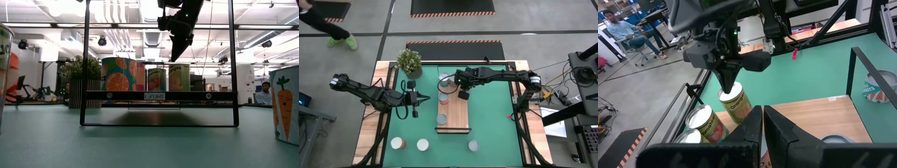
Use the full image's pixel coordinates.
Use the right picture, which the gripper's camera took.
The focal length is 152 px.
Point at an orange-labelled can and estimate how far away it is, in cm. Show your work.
Position in the image: (737, 105)
Edge pixels: (725, 109), (748, 97)
Size in the image = sqrt((748 - 725)^2 + (109 - 97)^2) = 26 px
True size: about 6.2 cm
Depth = focal length * true size / size in the image = 152 * 6.2 / 26 = 36.2 cm
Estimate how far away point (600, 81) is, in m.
4.383
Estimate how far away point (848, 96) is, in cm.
36.8
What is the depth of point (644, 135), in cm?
199.8
